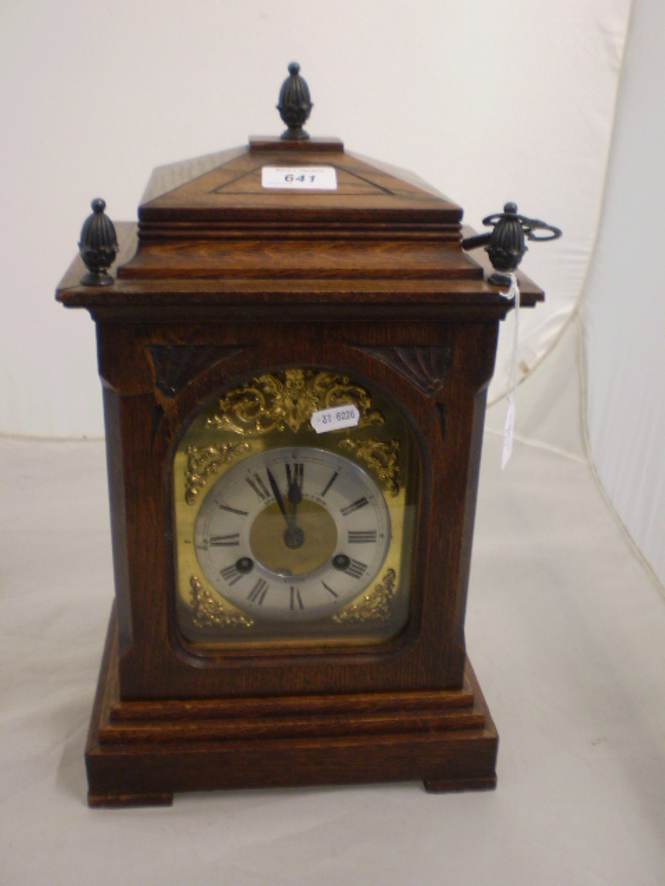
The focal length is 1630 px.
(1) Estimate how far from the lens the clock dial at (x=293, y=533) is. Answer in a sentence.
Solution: In camera coordinates, the clock dial at (x=293, y=533) has a depth of 0.970 meters.
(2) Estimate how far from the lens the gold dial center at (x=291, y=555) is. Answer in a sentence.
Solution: In camera coordinates, the gold dial center at (x=291, y=555) has a depth of 0.975 meters.
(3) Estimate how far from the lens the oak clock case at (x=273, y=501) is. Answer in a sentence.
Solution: In camera coordinates, the oak clock case at (x=273, y=501) has a depth of 0.959 meters.
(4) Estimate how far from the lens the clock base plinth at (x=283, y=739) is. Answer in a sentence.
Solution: In camera coordinates, the clock base plinth at (x=283, y=739) has a depth of 0.994 meters.
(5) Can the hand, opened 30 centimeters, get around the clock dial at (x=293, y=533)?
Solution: yes
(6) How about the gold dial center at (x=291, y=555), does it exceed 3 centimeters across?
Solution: yes
